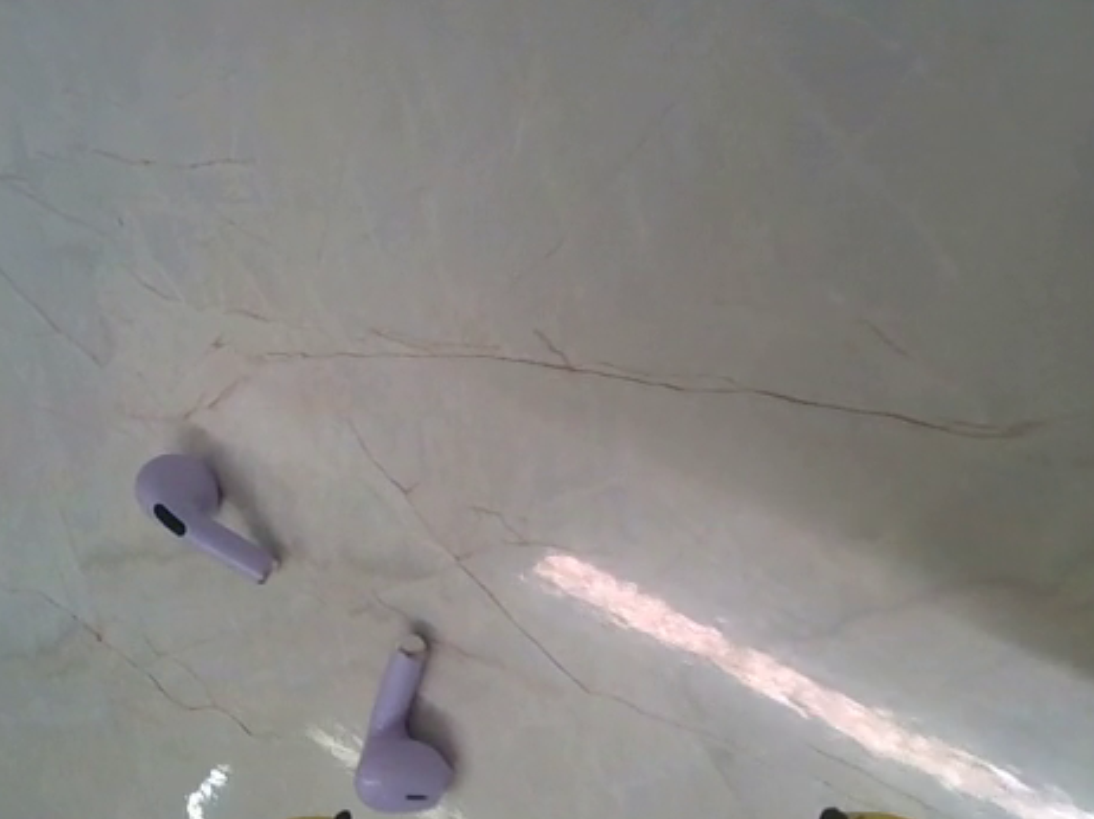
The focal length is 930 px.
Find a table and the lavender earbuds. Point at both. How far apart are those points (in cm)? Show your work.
Table: pixel (815, 247), depth ≈ 11.4 cm
Lavender earbuds: pixel (399, 734), depth ≈ 16.7 cm
Gap across the image ≈ 9.4 cm
Depth gap = 16.7 - 11.4 = 5.3 cm
Straight-line distance = √(gap across the image² + depth gap²) = √(9.4² + 5.3²) = 10.8 cm
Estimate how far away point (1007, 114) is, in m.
0.10
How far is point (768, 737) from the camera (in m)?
0.13
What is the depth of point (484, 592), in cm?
15.4
